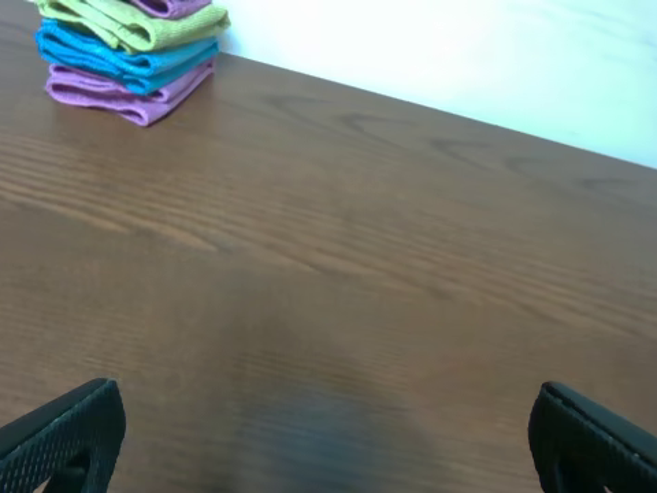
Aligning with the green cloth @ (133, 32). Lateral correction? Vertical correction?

Needs 16.0 cm to the left and 7.1 cm up to point at the green cloth @ (133, 32).

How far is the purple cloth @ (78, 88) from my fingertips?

Looks like 41.2 cm.

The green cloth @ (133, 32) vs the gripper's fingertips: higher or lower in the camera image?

In the camera image, the green cloth @ (133, 32) appears higher than the gripper's fingertips.

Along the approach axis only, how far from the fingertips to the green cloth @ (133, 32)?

About 34.1 cm, forward only.

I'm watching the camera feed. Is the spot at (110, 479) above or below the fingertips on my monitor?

In the photo, the spot at (110, 479) is below the fingertips.

